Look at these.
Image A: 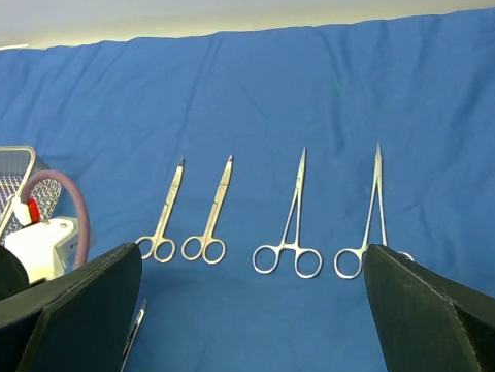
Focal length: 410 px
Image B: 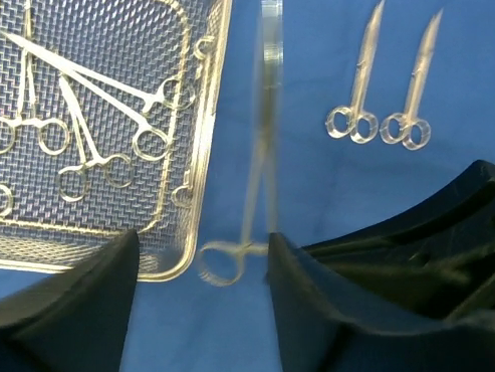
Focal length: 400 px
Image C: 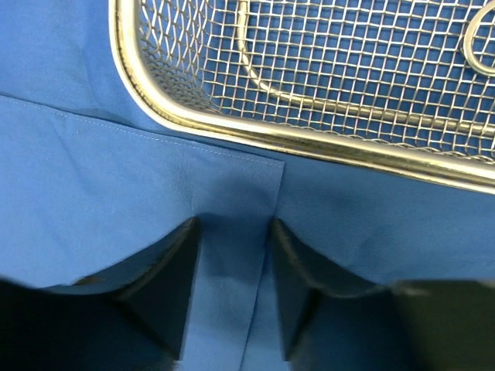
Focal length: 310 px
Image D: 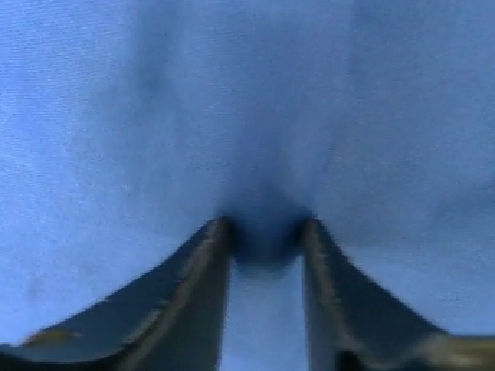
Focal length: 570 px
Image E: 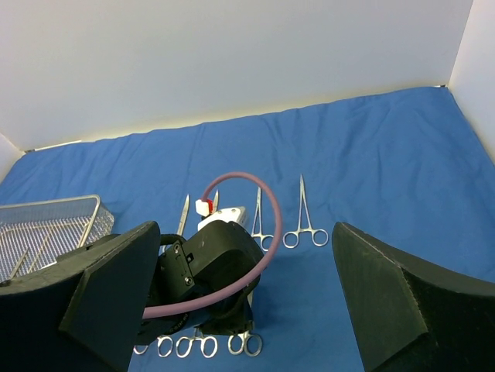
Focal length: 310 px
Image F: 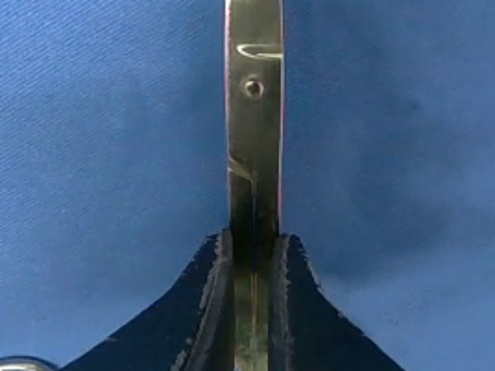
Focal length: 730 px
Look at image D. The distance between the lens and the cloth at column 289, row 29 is 5 inches.
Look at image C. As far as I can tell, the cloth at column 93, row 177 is 6 inches from the camera.
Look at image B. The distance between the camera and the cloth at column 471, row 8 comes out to 17 inches.
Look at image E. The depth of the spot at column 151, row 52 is 26 inches.
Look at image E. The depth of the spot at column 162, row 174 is 28 inches.
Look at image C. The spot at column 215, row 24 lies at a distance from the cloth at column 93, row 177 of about 4 inches.
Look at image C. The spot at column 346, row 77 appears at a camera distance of 5 inches.
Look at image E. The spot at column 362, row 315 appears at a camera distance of 4 inches.
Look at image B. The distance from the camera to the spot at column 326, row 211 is 16 inches.
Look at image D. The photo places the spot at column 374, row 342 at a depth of 3 inches.
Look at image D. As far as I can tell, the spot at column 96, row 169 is 6 inches from the camera.
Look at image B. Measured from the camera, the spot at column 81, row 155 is 13 inches away.
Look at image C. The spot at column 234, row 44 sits 5 inches from the camera.
